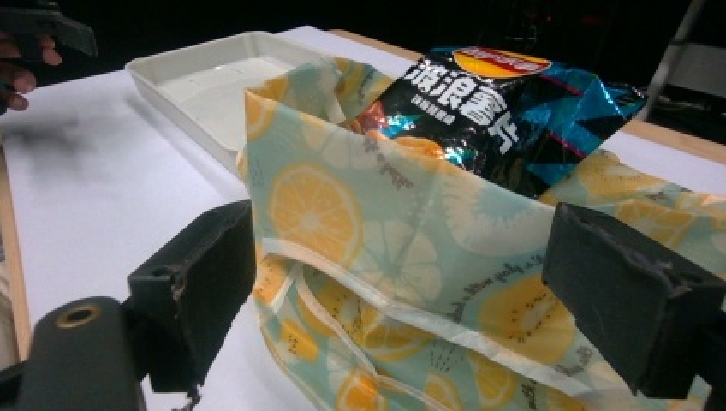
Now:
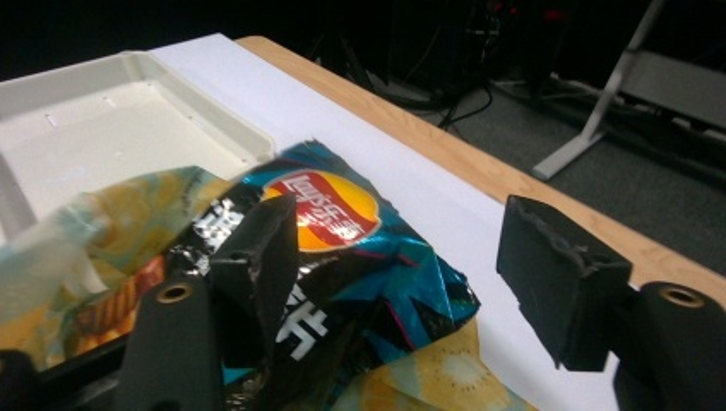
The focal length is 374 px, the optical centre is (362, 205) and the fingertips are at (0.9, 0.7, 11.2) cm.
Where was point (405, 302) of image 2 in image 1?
[571, 126]
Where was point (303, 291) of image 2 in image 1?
[506, 102]
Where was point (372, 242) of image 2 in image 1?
[550, 71]
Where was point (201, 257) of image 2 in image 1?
[414, 97]
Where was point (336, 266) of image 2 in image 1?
[526, 85]
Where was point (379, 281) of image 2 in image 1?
[549, 111]
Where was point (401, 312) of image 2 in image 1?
[567, 134]
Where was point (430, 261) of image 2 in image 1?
[595, 87]
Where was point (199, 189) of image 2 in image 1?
[371, 84]
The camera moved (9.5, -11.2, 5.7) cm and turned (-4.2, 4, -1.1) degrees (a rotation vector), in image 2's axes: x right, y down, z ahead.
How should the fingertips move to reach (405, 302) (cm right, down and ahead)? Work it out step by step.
Match in image 1: (571, 126)
Lens distortion: small
Without the rotation = (571, 126) rotated by (4.2, -4, 1.1) degrees = (543, 104)
Shift in y = 104 - 302 = -198 px
Pixels from centre = 104 - 205 = -101 px
Depth = (focal length × move down - pixels from centre × move ahead) / shift = (374 × (-11.2) - (-101) × 5.7) / (-198) = (-4188.8 - (-575.7)) / (-198) = -3613.1 / (-198) = 18.2 cm
Right of the camera = (x - centre x) × depth / focal length = (405 - 362) × 18.2 / 374 = 2.1 cm
Down from the camera = (y - centre y) × depth / focal length = (302 - 205) × 18.2 / 374 = 4.7 cm
Offset = (right, down, depth) - fingertips = (2.1, 4.7, 18.2) - (0.9, 0.7, 11.2) = (1.2, 4.0, 7.0) cm
Is that point where the fingertips would close? no
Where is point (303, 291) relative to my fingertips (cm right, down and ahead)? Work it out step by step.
Match in image 1: (506, 102)
Lens distortion: small
Without the rotation = (506, 102) rotated by (4.2, -4, 1.1) degrees = (482, 77)
Shift in y = 77 - 291 = -214 px
Pixels from centre = 77 - 205 = -128 px
Depth = (focal length × move down - pixels from centre × move ahead) / shift = (374 × (-11.2) - (-128) × 5.7) / (-214) = (-4188.8 - (-729.6)) / (-214) = -3459.2 / (-214) = 16.2 cm
Right of the camera = (x - centre x) × depth / focal length = (303 - 362) × 16.2 / 374 = -2.6 cm
Down from the camera = (y - centre y) × depth / focal length = (291 - 205) × 16.2 / 374 = 3.7 cm
Offset = (right, down, depth) - fingertips = (-2.6, 3.7, 16.2) - (0.9, 0.7, 11.2) = (-3.5, 3.0, 5.0) cm
Is that point where the fingertips would close? no
